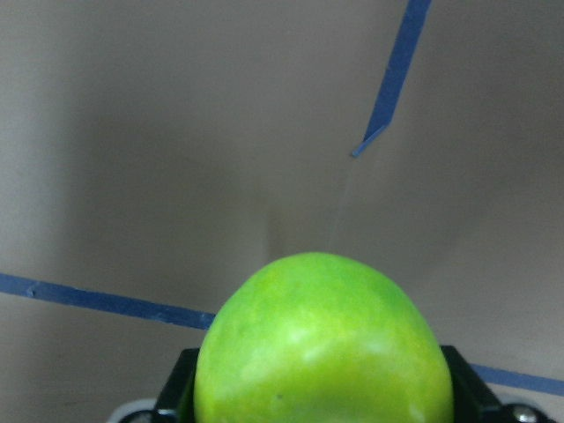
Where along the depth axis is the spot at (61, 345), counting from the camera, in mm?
About 205 mm
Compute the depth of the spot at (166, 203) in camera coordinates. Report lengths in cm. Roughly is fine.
About 19 cm
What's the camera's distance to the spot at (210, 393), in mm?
About 126 mm
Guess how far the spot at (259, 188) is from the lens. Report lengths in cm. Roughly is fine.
About 19 cm
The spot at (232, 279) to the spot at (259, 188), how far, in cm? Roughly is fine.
About 5 cm
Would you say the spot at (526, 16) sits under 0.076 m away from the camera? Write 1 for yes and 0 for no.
0
